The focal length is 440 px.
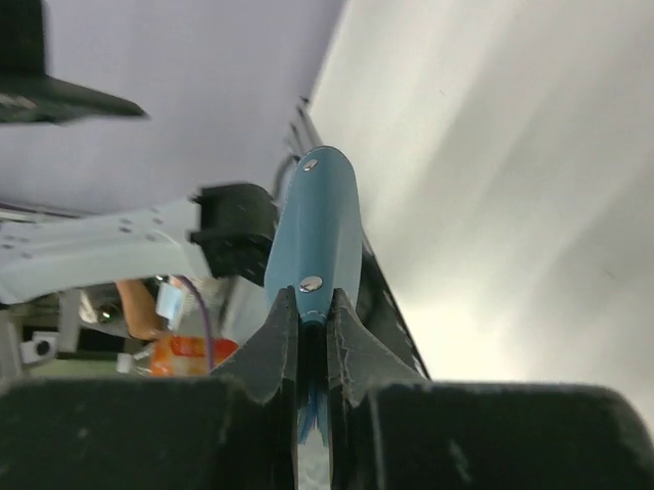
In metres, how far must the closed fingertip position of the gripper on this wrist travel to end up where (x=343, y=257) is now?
0.016

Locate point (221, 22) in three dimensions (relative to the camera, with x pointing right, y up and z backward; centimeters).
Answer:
(-14.2, 29.8, -58.8)

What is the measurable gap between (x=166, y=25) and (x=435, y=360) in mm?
538

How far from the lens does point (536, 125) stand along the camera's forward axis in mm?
259

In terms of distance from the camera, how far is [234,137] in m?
0.701

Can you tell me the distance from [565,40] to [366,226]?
0.762 ft

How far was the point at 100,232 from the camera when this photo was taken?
39.4cm

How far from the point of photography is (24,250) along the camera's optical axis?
0.383m

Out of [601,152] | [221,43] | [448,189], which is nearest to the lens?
[601,152]

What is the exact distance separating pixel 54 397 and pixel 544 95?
11.24 inches

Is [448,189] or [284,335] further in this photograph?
[448,189]

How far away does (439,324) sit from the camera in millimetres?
315

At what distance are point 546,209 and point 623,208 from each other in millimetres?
43

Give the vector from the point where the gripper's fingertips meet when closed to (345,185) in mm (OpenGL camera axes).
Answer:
(11, 41, -23)

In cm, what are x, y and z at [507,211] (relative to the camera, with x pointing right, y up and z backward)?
(11.0, 2.0, -27.1)

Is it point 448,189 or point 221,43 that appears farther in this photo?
point 221,43

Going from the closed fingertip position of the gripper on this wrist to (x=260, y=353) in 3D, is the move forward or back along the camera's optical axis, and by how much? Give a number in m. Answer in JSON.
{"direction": "back", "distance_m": 0.061}

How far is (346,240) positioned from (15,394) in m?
0.129

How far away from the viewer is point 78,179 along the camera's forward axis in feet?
2.244

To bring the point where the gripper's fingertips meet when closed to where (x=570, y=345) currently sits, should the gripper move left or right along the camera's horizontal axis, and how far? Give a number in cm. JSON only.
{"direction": "right", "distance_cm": 12.6}

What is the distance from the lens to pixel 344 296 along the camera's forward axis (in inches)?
5.19

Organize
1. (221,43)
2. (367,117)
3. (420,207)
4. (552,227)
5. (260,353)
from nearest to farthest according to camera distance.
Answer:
(260,353) → (552,227) → (420,207) → (367,117) → (221,43)

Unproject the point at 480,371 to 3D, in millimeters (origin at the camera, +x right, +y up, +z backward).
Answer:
(95, -78, -273)

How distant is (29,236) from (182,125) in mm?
330

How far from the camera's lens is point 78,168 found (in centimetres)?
67.4

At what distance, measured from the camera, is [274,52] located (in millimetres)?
629

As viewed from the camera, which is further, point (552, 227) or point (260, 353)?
point (552, 227)
